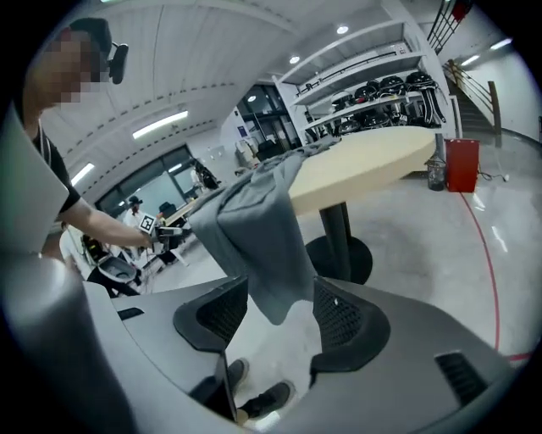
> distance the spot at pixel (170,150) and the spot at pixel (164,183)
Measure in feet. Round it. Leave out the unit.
4
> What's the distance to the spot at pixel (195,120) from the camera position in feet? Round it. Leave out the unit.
9
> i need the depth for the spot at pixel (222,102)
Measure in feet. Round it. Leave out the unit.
9
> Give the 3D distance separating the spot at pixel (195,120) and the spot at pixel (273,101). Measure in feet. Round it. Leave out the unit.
15
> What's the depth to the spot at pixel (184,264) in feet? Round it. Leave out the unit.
5
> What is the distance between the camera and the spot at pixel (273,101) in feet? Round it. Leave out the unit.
18
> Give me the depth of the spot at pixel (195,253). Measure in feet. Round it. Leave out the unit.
7
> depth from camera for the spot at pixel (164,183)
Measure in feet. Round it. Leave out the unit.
11
